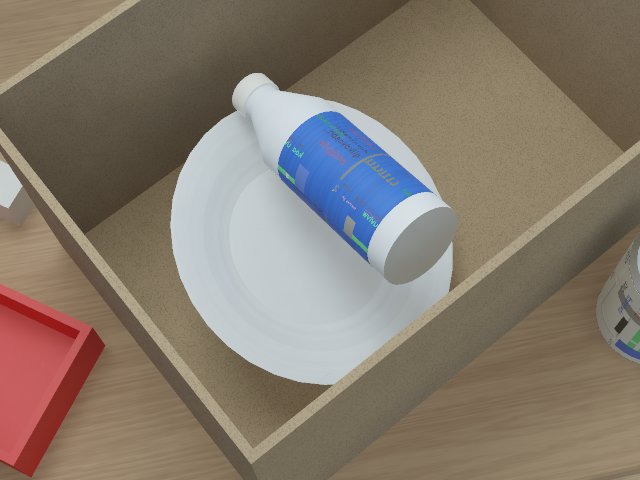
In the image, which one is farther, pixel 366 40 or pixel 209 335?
pixel 366 40

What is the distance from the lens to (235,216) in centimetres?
75.8

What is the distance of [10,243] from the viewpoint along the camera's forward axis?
2.757ft

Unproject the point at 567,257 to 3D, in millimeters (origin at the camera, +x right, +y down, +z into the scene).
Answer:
(160, 11, 728)

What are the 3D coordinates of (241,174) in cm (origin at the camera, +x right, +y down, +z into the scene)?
(-5.3, -4.5, 76.5)

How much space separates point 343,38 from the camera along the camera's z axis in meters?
0.878

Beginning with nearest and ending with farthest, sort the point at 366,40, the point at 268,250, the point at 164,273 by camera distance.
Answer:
the point at 268,250 < the point at 164,273 < the point at 366,40

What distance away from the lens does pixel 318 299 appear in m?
0.762

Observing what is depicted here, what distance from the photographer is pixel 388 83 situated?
0.880 meters

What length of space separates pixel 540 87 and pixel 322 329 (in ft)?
0.901

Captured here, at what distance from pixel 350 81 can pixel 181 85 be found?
0.547ft

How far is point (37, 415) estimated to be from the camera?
29.37 inches

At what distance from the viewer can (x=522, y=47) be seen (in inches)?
34.74

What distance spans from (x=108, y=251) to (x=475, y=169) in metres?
0.282

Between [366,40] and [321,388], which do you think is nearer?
[321,388]

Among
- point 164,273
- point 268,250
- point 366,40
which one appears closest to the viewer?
point 268,250

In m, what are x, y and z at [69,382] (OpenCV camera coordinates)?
(-0.172, 0.098, 0.770)

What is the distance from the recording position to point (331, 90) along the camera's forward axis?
878 mm

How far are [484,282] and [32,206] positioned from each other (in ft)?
1.296

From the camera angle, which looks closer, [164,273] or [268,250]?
[268,250]

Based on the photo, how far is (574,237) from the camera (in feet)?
2.250

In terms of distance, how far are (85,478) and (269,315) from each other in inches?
6.88

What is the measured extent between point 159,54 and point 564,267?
0.301 metres
